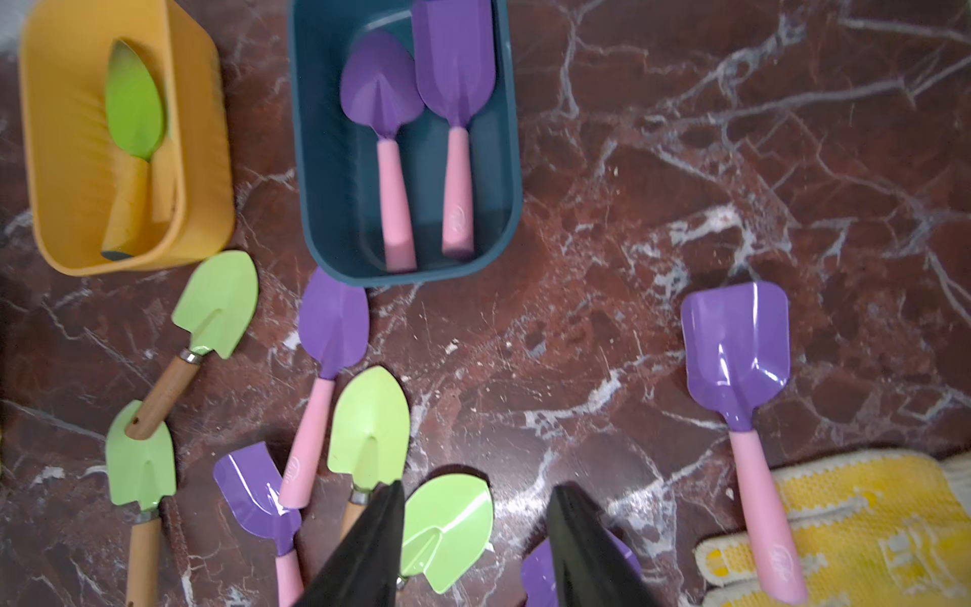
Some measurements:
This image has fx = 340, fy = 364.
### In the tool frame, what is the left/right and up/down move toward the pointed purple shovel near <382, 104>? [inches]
left 3.2 inches, then up 4.0 inches

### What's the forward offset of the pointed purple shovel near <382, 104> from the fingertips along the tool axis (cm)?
roughly 26.8 centimeters

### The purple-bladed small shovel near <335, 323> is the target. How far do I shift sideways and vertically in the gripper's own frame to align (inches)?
left 5.2 inches, then down 2.7 inches

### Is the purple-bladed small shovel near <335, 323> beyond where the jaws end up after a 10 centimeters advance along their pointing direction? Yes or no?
yes

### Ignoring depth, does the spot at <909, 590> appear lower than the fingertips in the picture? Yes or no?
yes

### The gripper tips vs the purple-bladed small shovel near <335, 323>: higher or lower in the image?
lower

